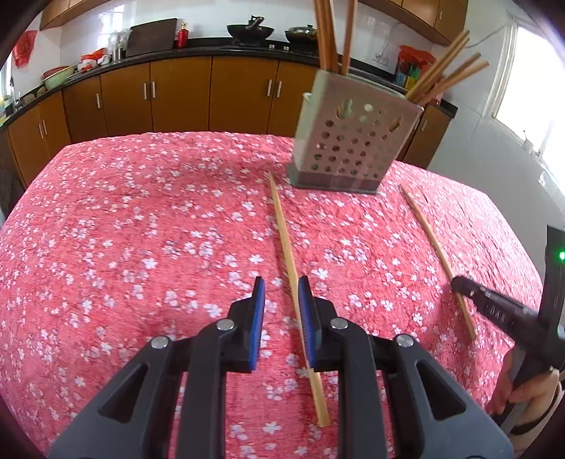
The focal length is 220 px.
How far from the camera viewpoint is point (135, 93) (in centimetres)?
90.2

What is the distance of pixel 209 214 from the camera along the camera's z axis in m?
0.21

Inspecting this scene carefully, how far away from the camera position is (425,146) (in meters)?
1.53

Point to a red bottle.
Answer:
(182, 35)

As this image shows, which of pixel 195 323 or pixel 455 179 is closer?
pixel 195 323

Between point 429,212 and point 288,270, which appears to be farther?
point 429,212

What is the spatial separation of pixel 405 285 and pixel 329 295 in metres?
0.09

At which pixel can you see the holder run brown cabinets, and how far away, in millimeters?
(176, 95), 1010 millimeters

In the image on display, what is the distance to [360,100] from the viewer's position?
18.2 centimetres

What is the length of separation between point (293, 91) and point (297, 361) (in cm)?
138.2

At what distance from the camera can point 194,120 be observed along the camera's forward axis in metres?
1.17

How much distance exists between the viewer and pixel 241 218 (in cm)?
21.5

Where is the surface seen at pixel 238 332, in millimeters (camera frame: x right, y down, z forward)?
(-16, 38, 75)

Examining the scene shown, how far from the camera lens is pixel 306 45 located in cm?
107.2

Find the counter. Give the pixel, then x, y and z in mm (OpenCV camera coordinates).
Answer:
(141, 230), at (-136, -1, 179)

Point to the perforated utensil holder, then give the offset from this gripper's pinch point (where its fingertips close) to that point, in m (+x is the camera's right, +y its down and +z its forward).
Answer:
(347, 141), offset (0.075, -0.135, 0.093)

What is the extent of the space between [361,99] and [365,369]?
0.22 meters

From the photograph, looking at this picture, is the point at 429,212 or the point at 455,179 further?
the point at 455,179

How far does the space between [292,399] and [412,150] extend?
2.02 metres

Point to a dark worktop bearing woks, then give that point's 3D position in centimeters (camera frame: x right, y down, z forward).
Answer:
(215, 51), at (-37.1, -100.4, 86.2)

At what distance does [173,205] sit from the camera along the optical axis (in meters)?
0.21

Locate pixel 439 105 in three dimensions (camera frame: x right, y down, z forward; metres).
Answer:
(1.405, -1.116, 1.302)
